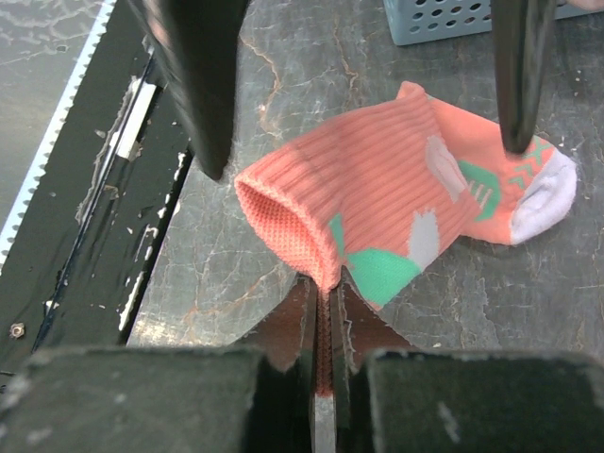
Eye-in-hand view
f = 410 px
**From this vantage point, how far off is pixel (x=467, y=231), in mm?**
Close to 286 mm.

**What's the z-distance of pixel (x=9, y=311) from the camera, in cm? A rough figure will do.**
33 cm or so.

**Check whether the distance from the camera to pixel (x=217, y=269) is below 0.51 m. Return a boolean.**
true

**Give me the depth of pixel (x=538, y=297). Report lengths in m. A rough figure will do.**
Looks like 0.29 m.

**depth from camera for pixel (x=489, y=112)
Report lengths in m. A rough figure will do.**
I'd say 0.32 m.

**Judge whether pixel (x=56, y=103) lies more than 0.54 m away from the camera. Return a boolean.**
false

